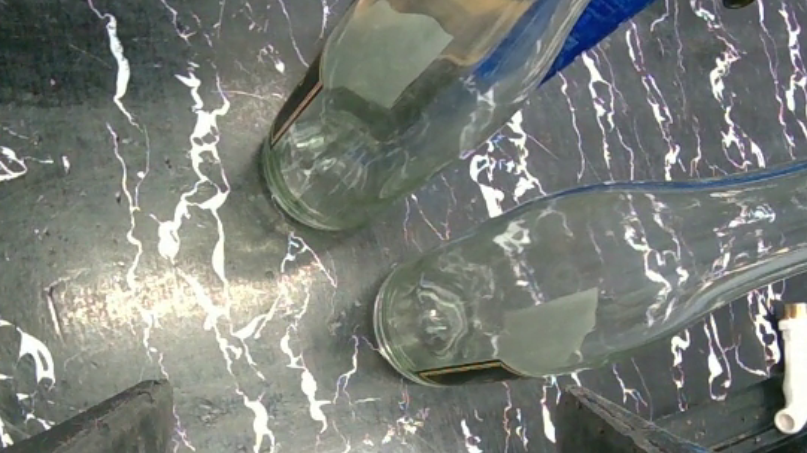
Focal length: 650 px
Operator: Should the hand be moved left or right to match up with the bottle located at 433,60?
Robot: right
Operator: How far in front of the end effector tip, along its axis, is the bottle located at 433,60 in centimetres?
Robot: about 14.5 centimetres
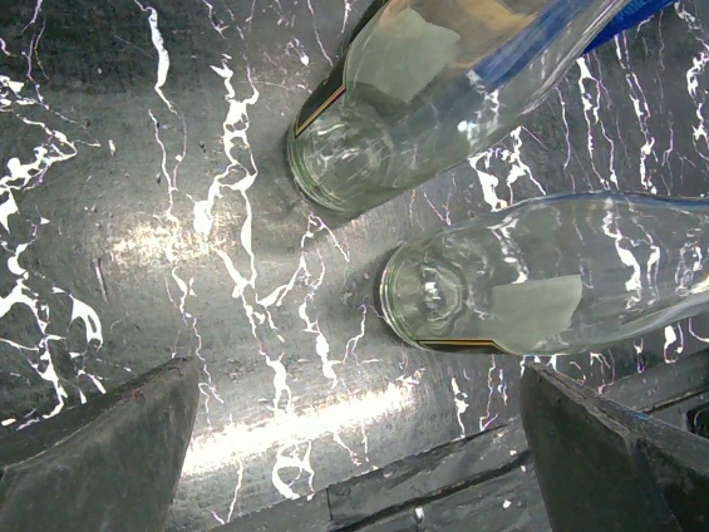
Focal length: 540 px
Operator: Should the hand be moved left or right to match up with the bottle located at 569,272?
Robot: right
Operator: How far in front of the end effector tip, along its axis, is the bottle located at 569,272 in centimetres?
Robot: about 7.8 centimetres
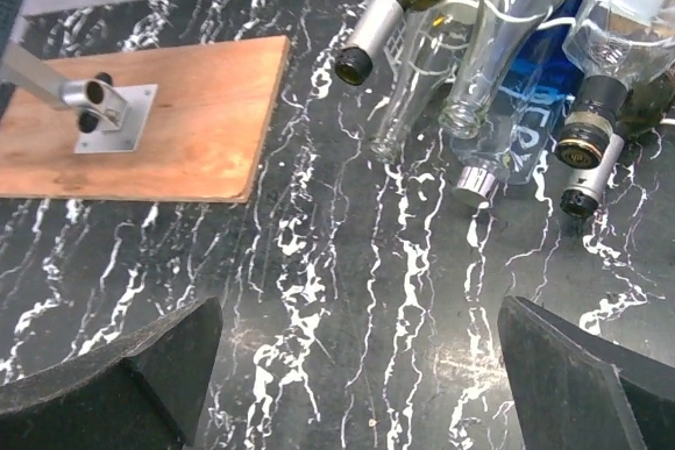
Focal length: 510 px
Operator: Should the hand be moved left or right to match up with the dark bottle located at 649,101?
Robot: right
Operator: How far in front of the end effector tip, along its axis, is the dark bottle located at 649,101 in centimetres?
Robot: about 25.5 centimetres
